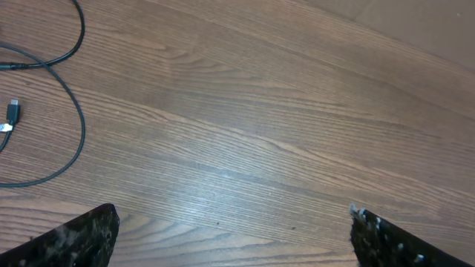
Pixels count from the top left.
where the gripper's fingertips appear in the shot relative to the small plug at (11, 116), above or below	below
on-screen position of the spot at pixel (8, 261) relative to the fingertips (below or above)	below
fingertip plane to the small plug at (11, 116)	0.22 m
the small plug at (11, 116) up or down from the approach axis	down
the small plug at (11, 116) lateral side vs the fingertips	left
